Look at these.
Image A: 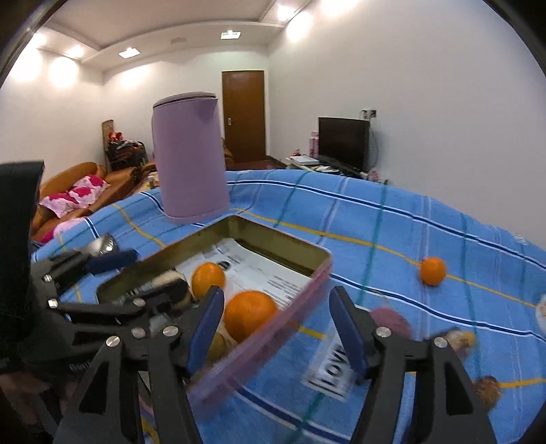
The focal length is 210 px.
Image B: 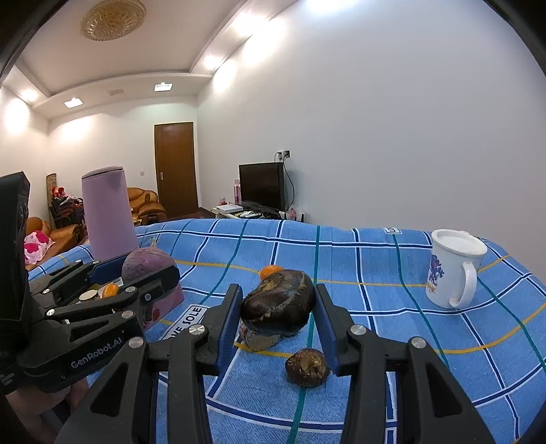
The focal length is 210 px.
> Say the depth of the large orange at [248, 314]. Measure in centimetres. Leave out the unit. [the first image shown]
15.0
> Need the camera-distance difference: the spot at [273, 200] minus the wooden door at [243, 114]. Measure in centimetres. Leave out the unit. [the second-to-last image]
-338.5
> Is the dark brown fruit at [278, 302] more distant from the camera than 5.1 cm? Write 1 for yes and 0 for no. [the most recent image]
1
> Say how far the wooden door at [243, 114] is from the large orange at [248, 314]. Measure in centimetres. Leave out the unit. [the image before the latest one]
446.2
